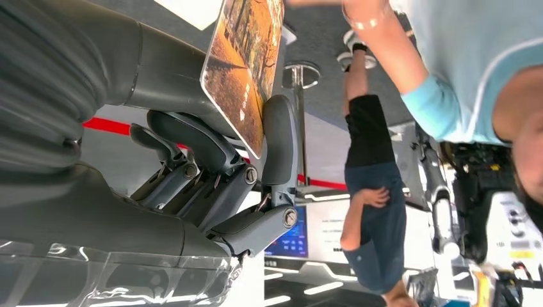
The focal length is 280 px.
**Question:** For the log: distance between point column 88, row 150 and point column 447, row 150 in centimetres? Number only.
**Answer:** 367

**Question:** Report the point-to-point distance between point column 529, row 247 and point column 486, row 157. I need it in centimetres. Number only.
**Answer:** 45

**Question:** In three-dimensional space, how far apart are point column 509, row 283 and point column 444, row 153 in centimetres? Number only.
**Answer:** 68

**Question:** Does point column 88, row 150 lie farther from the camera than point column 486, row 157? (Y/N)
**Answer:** Y

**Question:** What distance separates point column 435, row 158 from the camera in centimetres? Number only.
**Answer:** 147

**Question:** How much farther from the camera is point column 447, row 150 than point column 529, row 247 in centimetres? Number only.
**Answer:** 25

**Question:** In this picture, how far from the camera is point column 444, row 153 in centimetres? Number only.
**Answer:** 152

